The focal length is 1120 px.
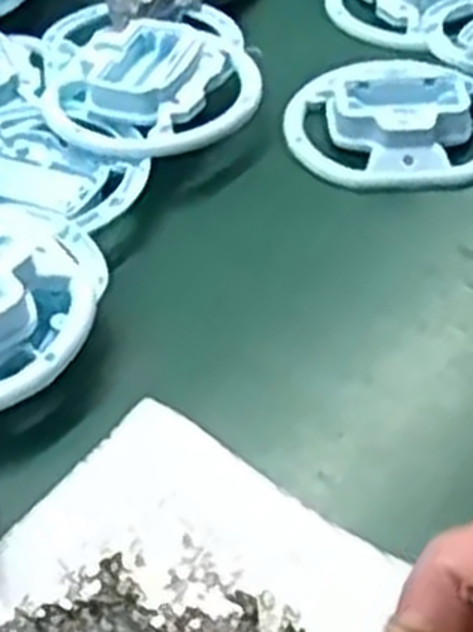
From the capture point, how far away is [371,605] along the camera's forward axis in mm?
353

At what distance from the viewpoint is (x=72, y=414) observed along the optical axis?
17.10 inches

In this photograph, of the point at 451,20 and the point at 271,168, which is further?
the point at 451,20

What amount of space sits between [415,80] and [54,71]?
7.20 inches

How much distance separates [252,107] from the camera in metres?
0.532

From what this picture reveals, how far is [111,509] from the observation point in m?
0.378

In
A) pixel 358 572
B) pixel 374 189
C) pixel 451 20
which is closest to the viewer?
pixel 358 572

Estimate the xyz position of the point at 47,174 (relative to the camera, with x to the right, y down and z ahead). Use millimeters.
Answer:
(-89, -66, 519)

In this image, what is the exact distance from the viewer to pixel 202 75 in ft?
1.760

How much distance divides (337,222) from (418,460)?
140 mm

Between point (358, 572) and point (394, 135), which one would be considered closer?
point (358, 572)

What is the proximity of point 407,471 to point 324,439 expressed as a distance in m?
0.031

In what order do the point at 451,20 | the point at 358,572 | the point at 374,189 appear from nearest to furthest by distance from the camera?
the point at 358,572
the point at 374,189
the point at 451,20

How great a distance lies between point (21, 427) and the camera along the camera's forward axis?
16.96 inches

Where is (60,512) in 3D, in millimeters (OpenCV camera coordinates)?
(-60, 66, 378)

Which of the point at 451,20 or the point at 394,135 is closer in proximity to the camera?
the point at 394,135

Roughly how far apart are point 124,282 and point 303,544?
0.521 ft

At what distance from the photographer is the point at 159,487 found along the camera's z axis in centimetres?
38.6

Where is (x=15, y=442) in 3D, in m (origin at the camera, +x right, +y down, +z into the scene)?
(-0.084, 0.048, 0.424)

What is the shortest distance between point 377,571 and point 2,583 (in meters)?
0.119

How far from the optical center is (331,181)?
52.9cm

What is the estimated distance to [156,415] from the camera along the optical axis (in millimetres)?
410

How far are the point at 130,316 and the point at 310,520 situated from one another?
0.132 meters
